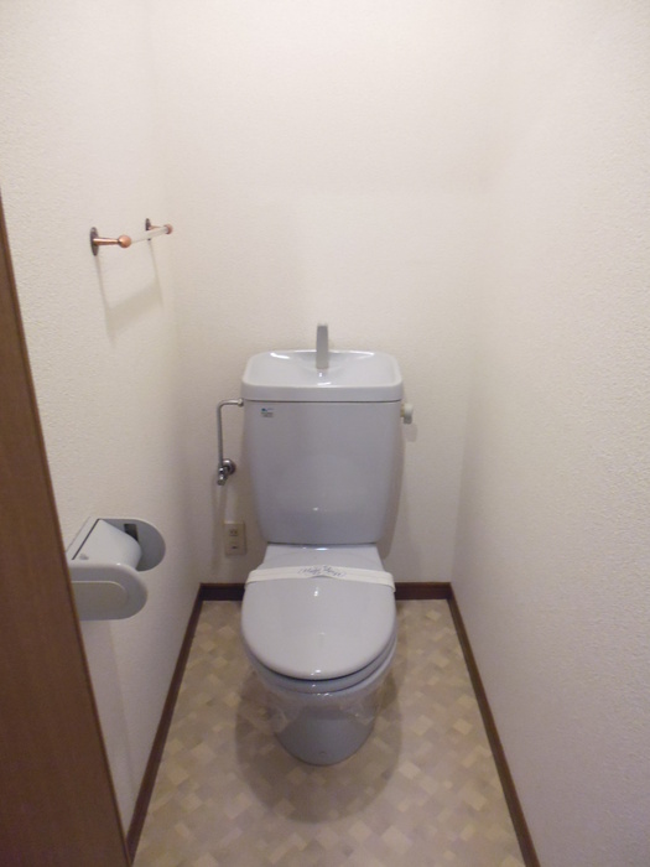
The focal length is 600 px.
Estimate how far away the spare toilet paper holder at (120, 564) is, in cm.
102.7
